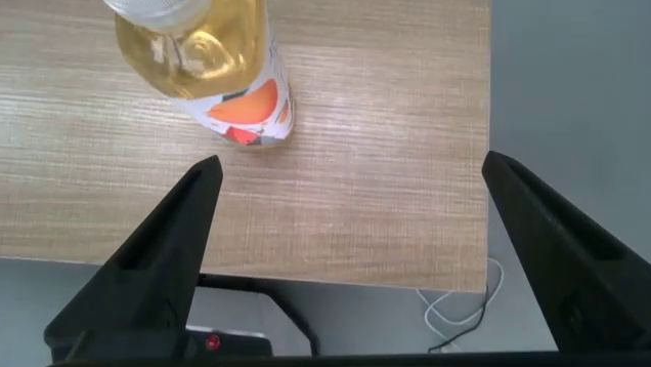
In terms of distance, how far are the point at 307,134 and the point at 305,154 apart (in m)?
0.02

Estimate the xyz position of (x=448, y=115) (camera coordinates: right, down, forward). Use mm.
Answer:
(107, -59, 288)

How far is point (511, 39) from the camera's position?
107.3 cm

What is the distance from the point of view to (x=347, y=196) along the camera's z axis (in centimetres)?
28.1

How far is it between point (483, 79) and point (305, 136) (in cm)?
16.5

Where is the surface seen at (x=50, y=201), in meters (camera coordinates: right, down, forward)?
(-0.239, 0.016, 0.286)

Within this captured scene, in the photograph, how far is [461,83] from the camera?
0.29m

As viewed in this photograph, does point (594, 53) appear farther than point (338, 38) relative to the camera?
Yes

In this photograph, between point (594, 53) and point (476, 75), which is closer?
point (476, 75)

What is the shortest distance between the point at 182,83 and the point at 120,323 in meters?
0.11

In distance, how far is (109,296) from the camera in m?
0.07

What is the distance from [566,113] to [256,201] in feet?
3.76

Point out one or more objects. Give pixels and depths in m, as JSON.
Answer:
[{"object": "bottle", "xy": [219, 71], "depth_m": 0.145}]

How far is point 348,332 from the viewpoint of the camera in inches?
39.50

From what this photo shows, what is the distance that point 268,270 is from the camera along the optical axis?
0.908 feet

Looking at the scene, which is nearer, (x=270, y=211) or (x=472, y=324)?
(x=270, y=211)

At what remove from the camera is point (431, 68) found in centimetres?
29.2

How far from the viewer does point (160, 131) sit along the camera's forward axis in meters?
0.29
